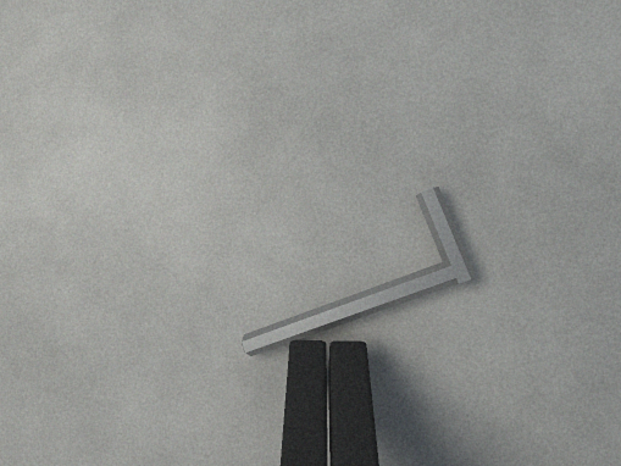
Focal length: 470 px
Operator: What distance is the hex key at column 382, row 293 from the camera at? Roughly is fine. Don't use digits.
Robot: five inches
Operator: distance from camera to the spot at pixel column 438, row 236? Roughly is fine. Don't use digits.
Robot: five inches
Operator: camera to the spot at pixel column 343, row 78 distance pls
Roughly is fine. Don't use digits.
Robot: five inches
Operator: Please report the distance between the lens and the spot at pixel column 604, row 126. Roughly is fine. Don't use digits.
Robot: five inches
